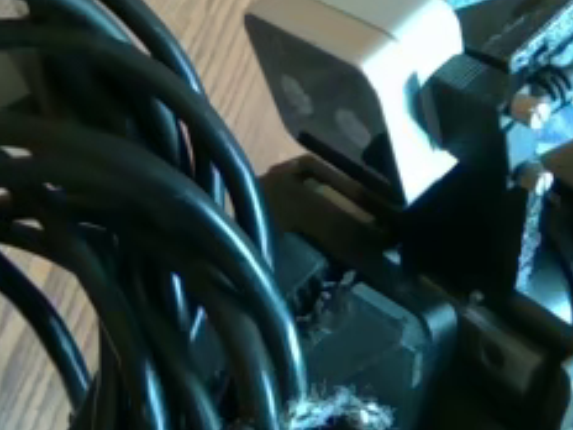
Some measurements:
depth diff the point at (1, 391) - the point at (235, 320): 19.9 cm
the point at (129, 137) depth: 11.6 cm
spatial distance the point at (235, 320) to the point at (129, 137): 3.1 cm
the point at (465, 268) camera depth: 18.7 cm
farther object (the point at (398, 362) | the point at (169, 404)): the point at (398, 362)
